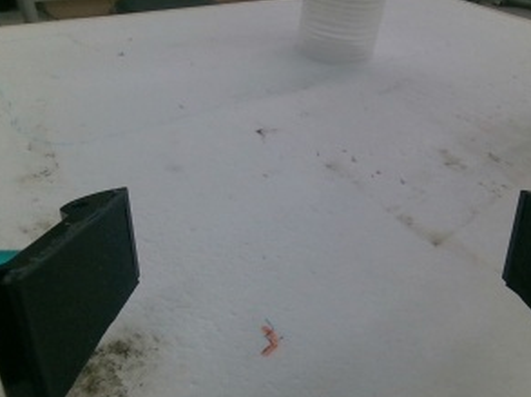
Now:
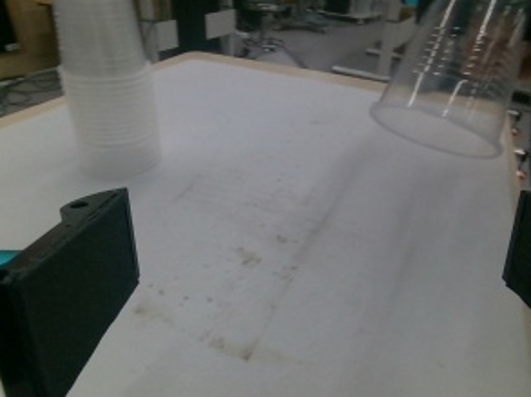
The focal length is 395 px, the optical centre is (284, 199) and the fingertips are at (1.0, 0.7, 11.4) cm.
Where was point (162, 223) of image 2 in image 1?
[364, 107]
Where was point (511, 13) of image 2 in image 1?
out of view
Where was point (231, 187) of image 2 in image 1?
[442, 98]
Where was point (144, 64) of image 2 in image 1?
out of view
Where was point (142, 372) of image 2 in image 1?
[323, 214]
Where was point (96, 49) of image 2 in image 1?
out of view
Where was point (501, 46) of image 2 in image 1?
out of view
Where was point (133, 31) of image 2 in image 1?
out of view
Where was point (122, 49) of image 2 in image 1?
out of view
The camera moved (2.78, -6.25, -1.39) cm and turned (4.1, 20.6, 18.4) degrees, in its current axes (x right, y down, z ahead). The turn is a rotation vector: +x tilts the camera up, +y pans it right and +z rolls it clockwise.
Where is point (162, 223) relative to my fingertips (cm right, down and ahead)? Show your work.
In image 1: (364, 107)
Lens distortion: small
With the camera's turn undone = (364, 107) rotated by (-4.1, -20.6, -18.4) degrees = (194, 138)
Disparity in y = 138 - 223 = -85 px
Pixels from centre = 138 - 199 = -61 px
Depth = (focal length * move down - pixels from centre * move ahead) / disparity = (395 * (-6.25) - (-61) * (-1.39)) / (-85) = (-2468.75 - 84.79) / (-85) = -2553.54 / (-85) = 30.0 cm
Right of the camera = (x - centre x) * depth / focal length = (162 - 284) * 30.0 / 395 = -9.3 cm
Down from the camera = (y - centre y) * depth / focal length = (223 - 199) * 30.0 / 395 = 1.8 cm
From the fingertips = (right, down, depth) - fingertips = (-9.3, 1.8, 30.0) - (1.0, 0.7, 11.4) = (-10.3, 1.1, 18.6) cm
Between the fingers? no
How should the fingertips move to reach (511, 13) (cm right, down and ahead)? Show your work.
In image 1: out of view, so can't triangulate
Estimated depth: about 18.4 cm
Right of the camera: about 10.7 cm
Down from the camera: about -8.8 cm
From the fingertips = (right, down, depth) - fingertips = (10.7, -8.8, 18.4) - (1.0, 0.7, 11.4) = (9.7, -9.5, 7.0) cm
Between the fingers? no
